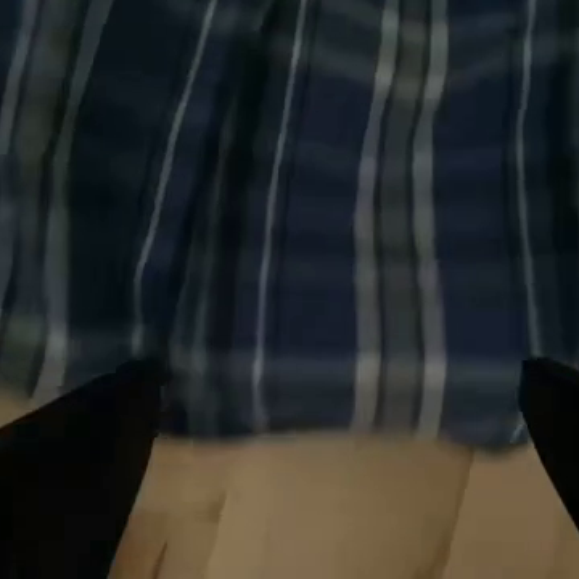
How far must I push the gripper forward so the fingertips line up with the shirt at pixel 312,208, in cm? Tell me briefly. 9.7 cm forward.
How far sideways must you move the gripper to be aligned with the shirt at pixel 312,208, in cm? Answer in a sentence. It's 0.6 cm to the left.
